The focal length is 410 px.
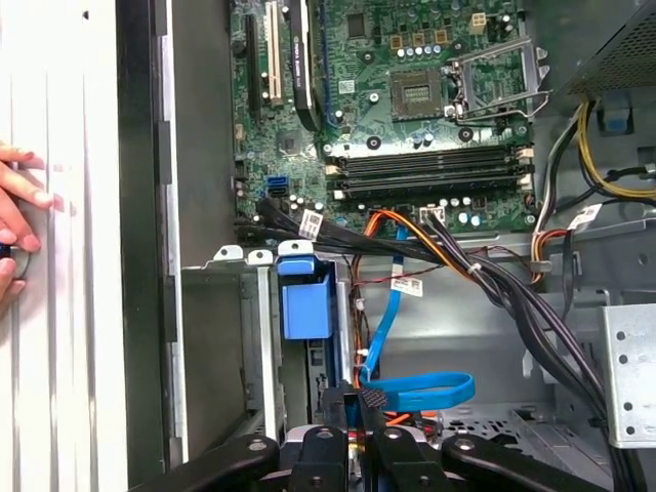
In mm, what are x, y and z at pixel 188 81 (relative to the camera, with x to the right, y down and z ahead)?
(-90, -111, 262)

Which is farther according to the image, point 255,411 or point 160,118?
point 255,411

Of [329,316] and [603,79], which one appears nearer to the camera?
[329,316]

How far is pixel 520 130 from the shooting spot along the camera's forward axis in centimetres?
32.5

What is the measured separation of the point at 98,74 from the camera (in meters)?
0.400

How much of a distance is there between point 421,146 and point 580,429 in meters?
0.241

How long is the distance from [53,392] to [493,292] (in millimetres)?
404

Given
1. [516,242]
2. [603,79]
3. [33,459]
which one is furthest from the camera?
[33,459]

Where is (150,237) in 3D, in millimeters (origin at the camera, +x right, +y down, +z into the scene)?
(-84, -7, 192)

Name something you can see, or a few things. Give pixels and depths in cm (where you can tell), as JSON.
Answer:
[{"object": "motherboard", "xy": [410, 92], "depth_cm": 34.0}, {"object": "drive cage", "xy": [231, 339], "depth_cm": 32.6}, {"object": "looped blue ribbon cable", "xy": [420, 390]}]

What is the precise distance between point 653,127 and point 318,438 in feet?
1.222

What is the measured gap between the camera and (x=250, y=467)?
0.327ft

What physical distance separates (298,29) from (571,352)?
269 mm

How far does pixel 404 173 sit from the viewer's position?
1.090ft

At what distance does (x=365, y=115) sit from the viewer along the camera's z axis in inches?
13.58

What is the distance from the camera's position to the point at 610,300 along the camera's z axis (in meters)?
0.231

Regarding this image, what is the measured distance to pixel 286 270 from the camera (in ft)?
0.642

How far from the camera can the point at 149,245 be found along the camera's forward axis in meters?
0.192
